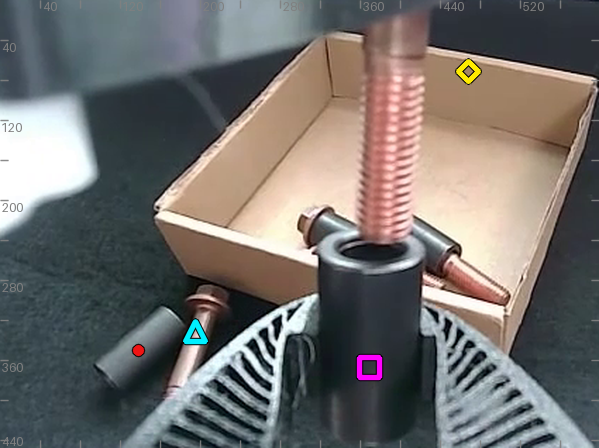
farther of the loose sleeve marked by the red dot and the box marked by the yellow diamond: the box
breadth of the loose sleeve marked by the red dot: 17 mm
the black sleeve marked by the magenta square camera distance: 115 mm
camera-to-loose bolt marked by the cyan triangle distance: 274 mm
